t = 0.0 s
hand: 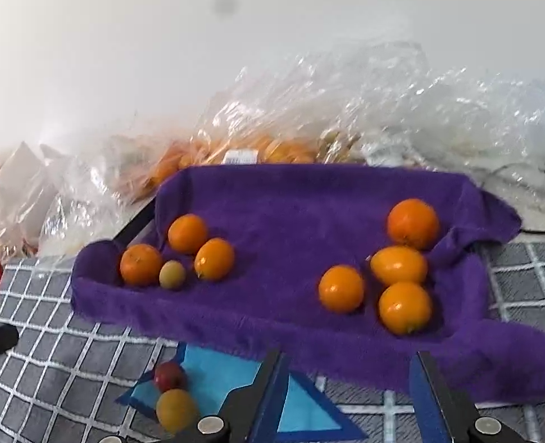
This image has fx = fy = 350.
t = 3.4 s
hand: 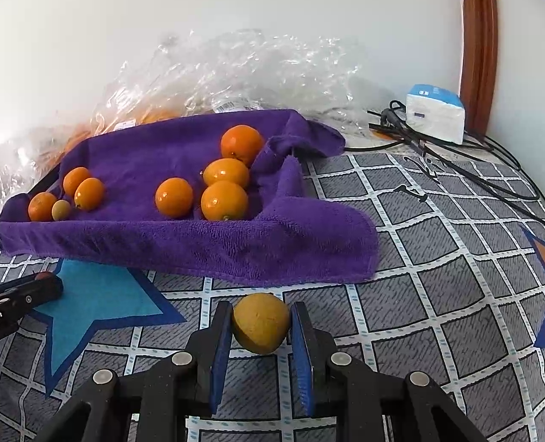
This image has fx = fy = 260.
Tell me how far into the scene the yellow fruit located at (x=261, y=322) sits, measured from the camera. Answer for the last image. 104 millimeters
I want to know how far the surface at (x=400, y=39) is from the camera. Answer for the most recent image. 349 millimeters
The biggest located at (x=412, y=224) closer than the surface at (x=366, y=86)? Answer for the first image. yes
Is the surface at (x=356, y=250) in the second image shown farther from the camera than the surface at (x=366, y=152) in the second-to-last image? no
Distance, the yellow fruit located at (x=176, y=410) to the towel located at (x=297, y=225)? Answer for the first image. 199 millimeters
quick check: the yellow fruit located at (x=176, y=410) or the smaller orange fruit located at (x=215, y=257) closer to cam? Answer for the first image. the yellow fruit
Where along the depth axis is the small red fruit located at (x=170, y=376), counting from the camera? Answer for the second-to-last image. 204 millimeters
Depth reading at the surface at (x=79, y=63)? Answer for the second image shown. 347 millimeters
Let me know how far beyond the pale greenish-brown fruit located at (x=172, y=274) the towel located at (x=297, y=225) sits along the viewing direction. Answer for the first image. 46 millimeters
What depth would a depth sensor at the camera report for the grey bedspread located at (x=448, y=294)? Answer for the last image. 127 millimeters
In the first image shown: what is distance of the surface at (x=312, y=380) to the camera 196 millimeters
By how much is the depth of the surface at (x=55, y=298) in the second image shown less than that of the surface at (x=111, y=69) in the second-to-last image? 384 millimeters
